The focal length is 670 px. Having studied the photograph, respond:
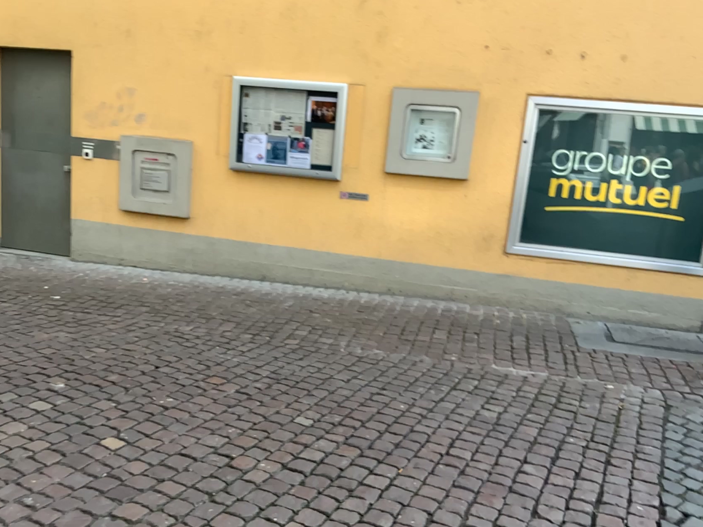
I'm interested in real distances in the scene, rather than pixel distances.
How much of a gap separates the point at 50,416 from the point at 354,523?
60.6 inches

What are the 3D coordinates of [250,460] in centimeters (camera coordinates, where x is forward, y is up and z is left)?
(275, -82, 42)

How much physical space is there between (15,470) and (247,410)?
3.53 feet

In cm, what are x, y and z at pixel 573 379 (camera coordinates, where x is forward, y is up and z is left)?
(403, -69, -132)

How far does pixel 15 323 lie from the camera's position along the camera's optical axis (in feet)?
14.2

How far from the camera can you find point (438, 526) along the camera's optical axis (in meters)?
2.36

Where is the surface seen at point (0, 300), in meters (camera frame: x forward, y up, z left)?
(4.88, -0.28, 2.62)

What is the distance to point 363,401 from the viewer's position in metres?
3.47

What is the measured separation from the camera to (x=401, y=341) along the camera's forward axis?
456cm

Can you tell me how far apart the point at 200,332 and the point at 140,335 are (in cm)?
39

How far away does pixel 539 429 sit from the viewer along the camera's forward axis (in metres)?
3.27

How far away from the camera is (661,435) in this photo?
330 centimetres

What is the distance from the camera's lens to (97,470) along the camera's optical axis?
2568mm

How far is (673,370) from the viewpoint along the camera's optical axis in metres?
4.38

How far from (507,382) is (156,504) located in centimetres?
223

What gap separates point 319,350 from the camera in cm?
424

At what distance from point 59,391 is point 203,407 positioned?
2.40 ft
